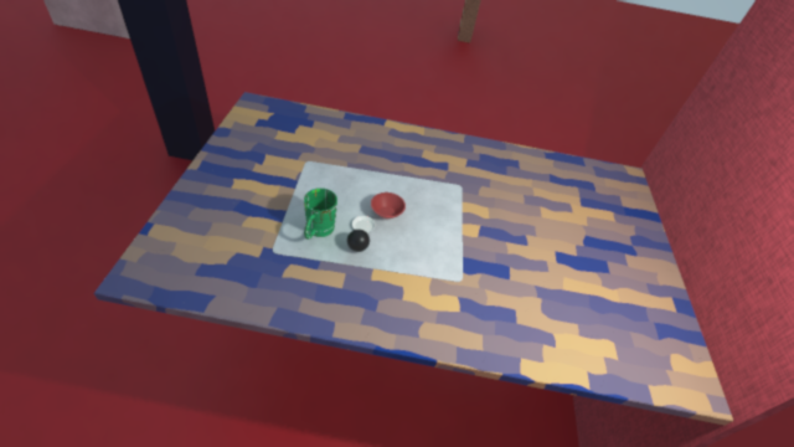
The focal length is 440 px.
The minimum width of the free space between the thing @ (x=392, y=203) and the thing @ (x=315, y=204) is 97 millimeters.
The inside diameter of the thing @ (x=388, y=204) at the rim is 85 millimeters.
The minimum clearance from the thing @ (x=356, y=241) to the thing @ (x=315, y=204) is 49 millimeters.
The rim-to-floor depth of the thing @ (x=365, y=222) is 7 millimeters.
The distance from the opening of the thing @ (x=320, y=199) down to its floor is 96 millimeters.
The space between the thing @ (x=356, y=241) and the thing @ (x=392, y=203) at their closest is 69 millimeters.
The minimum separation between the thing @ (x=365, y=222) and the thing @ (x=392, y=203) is 18 millimeters.
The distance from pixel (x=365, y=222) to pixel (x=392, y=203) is 98 millimeters.
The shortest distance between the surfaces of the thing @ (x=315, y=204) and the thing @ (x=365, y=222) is 44 millimeters.
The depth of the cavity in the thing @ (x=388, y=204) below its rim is 30 millimeters.
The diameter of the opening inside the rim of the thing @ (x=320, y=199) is 75 millimeters.
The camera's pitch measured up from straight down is 43°.
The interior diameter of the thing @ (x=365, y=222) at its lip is 57 millimeters.
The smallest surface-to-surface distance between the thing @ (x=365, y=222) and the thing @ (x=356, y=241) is 18 millimeters.
